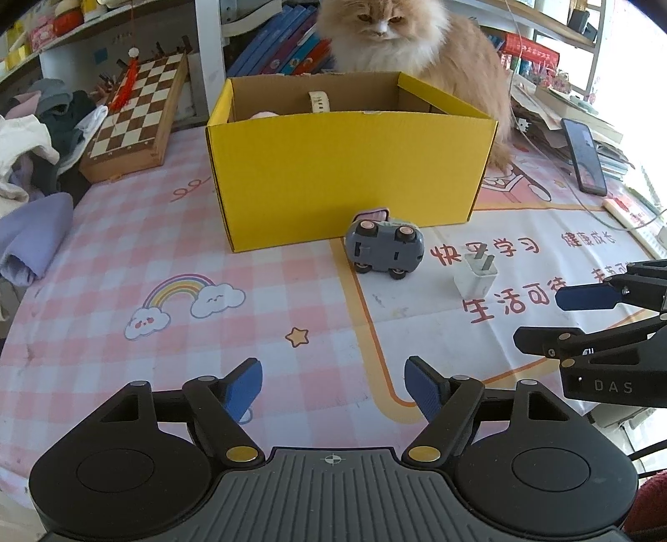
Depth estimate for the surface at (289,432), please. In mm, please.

165

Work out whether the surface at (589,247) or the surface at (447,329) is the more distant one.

surface at (589,247)

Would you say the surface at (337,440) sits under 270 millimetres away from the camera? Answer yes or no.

yes

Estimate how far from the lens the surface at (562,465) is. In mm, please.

46

